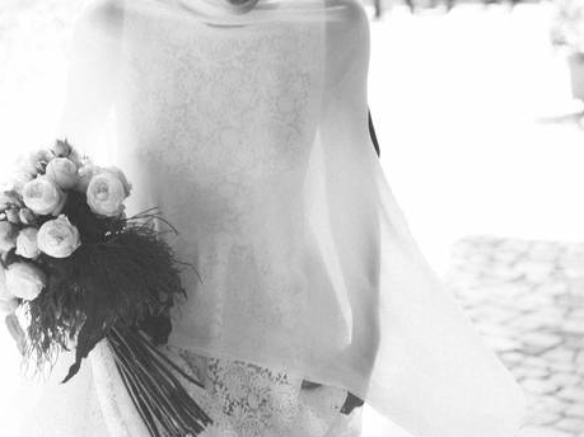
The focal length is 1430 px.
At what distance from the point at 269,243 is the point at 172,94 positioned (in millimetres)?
310

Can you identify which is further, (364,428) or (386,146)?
(386,146)

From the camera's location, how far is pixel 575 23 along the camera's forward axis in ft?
42.6

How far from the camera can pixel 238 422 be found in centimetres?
253

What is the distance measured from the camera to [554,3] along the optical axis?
525 inches

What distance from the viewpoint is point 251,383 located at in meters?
2.52

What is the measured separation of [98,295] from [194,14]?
522mm

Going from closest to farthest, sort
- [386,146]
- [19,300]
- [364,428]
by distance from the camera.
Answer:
[19,300] < [364,428] < [386,146]

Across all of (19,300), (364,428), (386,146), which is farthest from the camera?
(386,146)

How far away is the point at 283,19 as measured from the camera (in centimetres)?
246

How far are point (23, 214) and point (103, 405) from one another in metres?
0.37

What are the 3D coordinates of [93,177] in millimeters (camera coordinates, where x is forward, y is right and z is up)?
(2356, -327, 68)

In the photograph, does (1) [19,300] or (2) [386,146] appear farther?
(2) [386,146]

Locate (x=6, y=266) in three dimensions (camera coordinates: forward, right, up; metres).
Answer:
(2.37, -0.47, -0.08)

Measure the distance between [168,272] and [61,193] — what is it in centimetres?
22

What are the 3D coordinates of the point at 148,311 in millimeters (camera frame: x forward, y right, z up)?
(2394, -240, -156)

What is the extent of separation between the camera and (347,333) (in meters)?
2.58

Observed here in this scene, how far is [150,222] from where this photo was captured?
2.47m

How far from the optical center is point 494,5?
24.0 metres

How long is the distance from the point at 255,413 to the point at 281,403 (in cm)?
5

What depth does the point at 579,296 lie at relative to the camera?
23.9 feet

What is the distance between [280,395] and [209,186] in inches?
15.4
